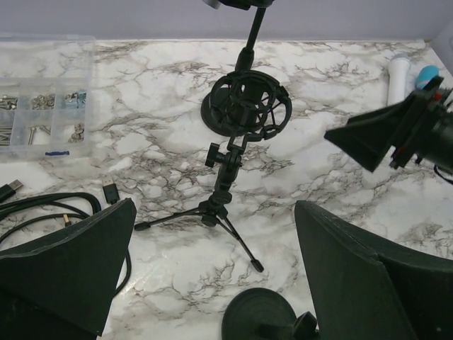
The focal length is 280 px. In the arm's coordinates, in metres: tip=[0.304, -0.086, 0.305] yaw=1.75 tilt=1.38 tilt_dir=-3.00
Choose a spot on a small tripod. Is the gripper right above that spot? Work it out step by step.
Small tripod: pixel (211, 209)
Where the gripper would land: (185, 281)
Error right in the image ≈ 0.026 m
Error up in the image ≈ 0.085 m
Image right, in the arm's axes = (cos(yaw), sin(yaw)) = (cos(1.75), sin(1.75)) = (-0.178, 0.984)
Image up, in the arm's axes = (-sin(yaw), cos(yaw)) = (-0.984, -0.178)
Move = error right × image right + error up × image up = 0.026 × (-0.178, 0.984) + 0.085 × (-0.984, -0.178) = (-0.088, 0.010) m
Goal = tip + move = (0.304, -0.086) + (-0.088, 0.010) = (0.216, -0.076) m
Distance to move = √((-0.088)² + 0.010²) = 0.089 m
Lined up (within 0.02 m)? 0.089 ≥ 0.02, so no
